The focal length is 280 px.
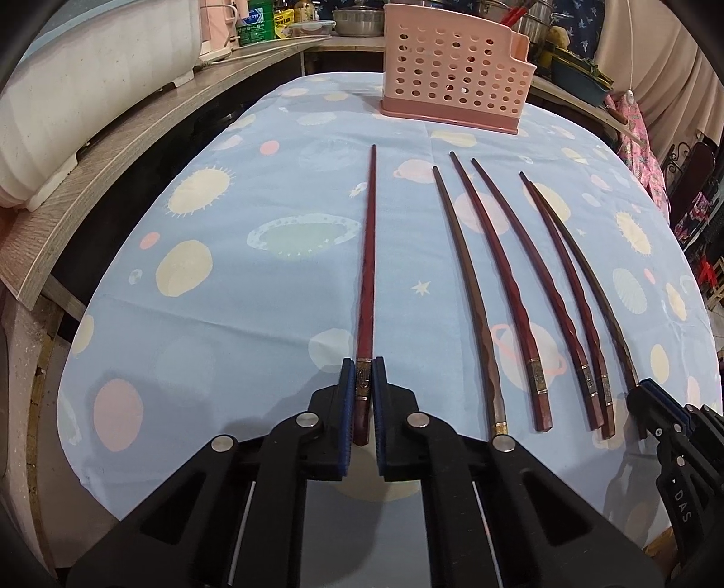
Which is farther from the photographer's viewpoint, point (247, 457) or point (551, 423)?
point (551, 423)

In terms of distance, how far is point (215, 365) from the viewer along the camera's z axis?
0.416ft

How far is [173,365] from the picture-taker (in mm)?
125

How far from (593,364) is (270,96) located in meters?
0.50

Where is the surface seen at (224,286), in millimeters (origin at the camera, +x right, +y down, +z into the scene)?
(-83, -4, 153)

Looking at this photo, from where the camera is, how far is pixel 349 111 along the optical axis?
0.29 metres

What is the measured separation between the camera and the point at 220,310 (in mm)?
144

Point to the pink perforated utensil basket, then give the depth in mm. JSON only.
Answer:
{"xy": [451, 73], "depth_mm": 226}

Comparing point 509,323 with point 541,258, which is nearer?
point 509,323

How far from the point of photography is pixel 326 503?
0.10m

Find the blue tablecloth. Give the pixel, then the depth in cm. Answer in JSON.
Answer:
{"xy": [225, 295], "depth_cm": 14.9}

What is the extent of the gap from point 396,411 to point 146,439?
0.14 m

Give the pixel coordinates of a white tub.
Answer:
[69,89]

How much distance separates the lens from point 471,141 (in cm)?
24.9

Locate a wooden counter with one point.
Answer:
(113, 150)

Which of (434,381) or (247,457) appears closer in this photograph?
(247,457)

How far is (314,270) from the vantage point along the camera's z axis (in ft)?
0.52

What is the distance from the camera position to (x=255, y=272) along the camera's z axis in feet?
0.52

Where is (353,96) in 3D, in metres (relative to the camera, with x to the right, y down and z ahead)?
(-0.014, -0.278, 0.321)

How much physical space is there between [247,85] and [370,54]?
397 mm

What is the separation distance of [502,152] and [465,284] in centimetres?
19.1
